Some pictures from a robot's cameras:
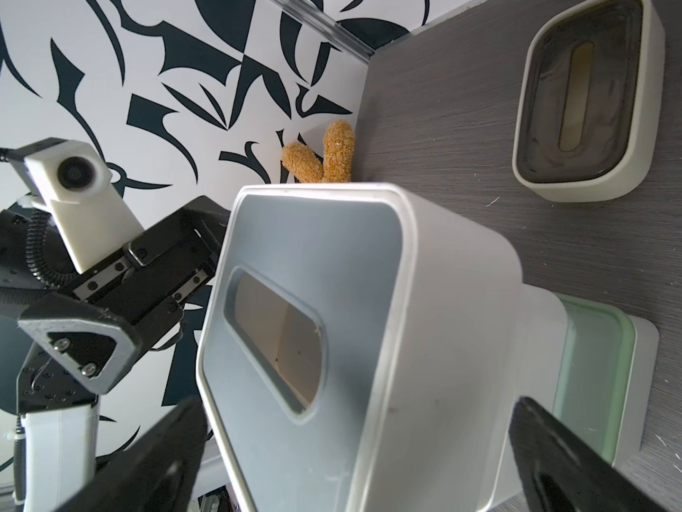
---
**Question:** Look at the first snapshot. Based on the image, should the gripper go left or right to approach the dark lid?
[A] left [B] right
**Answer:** B

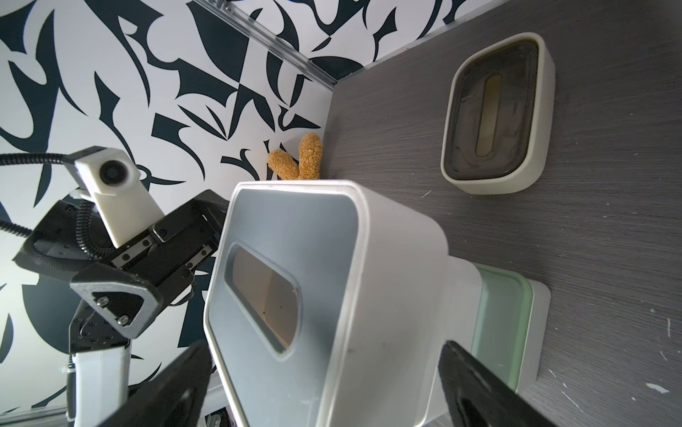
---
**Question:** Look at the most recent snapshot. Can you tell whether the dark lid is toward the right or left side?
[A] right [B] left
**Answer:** A

